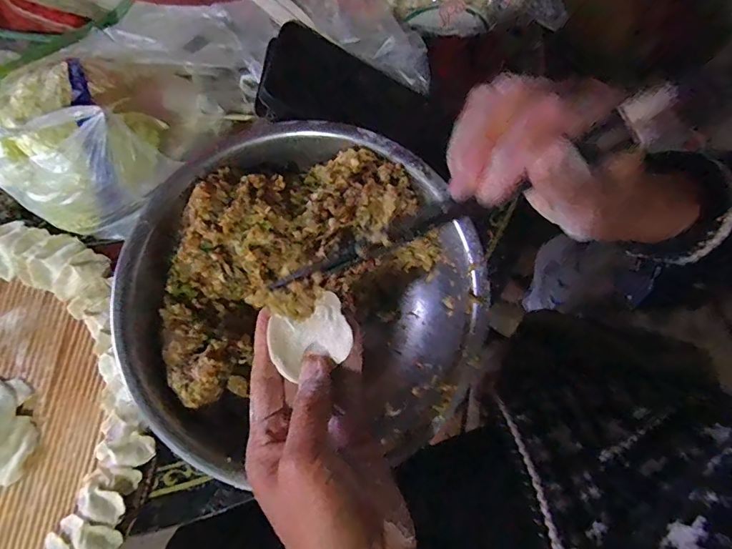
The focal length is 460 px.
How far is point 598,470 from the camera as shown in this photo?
370 millimetres

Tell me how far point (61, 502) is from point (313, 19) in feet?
1.47

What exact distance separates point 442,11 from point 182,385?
15.17 inches

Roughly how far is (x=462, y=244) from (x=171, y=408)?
24.2 centimetres

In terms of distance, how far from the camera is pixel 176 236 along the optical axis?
1.221 ft

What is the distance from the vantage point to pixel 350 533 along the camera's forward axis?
0.22 meters

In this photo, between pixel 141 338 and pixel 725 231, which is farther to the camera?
pixel 141 338

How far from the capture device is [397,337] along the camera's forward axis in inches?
15.92

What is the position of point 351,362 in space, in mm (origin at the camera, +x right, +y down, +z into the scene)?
(-9, 52, 273)

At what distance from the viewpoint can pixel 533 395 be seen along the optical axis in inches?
17.24

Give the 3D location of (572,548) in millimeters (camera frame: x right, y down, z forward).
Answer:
(150, 199, 332)

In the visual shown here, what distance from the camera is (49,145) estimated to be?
1.100ft

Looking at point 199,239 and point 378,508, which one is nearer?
point 378,508

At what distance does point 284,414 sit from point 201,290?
0.470ft

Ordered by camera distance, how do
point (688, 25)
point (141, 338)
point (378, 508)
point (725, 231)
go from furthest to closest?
point (688, 25) > point (141, 338) > point (725, 231) > point (378, 508)

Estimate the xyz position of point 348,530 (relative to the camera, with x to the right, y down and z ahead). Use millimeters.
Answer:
(-8, 122, 218)

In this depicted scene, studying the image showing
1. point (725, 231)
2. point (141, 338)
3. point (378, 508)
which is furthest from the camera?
point (141, 338)

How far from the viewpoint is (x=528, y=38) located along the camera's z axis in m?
0.48

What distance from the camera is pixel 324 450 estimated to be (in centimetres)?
23.4

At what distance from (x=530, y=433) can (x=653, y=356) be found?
28.2 centimetres

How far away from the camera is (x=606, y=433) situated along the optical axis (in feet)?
1.30

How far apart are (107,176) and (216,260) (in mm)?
99

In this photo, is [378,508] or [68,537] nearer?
[378,508]
